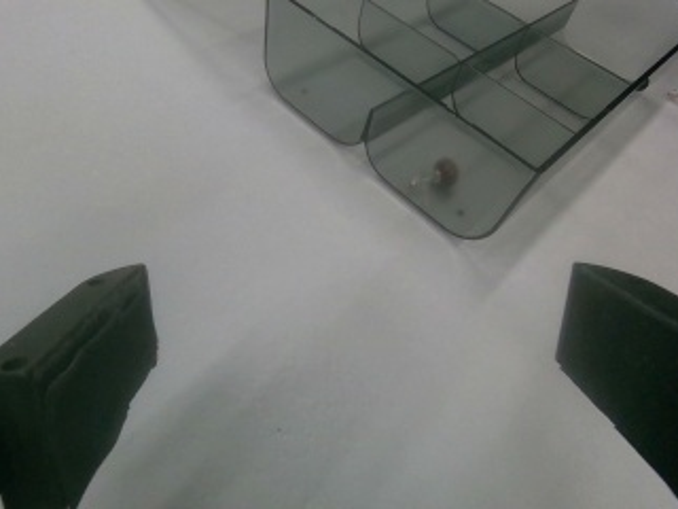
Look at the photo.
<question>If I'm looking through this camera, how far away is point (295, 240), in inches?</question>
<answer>~6.4 in</answer>
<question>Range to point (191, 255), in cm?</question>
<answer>~15.0 cm</answer>
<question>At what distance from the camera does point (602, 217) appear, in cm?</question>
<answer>~20.2 cm</answer>
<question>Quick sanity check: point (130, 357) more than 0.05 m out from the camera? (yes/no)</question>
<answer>yes</answer>
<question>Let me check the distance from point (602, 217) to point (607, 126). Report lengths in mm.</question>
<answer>~69 mm</answer>
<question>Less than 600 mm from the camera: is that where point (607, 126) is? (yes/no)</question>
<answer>yes</answer>
